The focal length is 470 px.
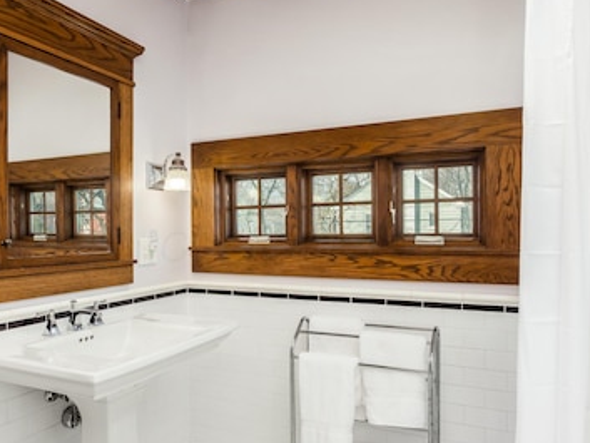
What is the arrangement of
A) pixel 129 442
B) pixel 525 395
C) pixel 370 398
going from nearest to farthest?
pixel 525 395, pixel 129 442, pixel 370 398

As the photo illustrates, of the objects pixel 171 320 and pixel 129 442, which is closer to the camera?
pixel 129 442

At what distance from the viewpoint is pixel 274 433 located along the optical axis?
230cm

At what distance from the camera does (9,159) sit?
5.18ft

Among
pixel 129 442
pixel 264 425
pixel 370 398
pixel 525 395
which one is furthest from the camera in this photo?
pixel 264 425

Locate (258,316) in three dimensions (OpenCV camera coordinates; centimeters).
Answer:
(-19, 49, 236)

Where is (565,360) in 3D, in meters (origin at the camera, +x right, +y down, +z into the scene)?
(0.75, 0.39, 1.34)

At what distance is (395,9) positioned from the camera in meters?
2.17

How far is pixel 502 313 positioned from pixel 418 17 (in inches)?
51.6

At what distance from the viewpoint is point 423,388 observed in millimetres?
1918

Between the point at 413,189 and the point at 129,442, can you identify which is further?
the point at 413,189

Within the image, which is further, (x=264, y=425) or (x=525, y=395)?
(x=264, y=425)

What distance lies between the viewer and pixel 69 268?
70.8 inches

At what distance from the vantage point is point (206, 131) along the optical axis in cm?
253

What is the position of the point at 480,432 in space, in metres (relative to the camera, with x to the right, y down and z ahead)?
(0.77, 0.88, 1.96)

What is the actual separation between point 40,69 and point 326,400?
174cm

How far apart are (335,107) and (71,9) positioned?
1.19 meters

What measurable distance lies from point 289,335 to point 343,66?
1312 millimetres

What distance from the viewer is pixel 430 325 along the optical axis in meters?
2.05

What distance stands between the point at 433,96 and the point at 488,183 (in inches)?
17.5

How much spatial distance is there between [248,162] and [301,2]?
0.81 m

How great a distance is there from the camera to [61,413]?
1738 millimetres

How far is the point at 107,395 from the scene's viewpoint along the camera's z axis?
4.28ft
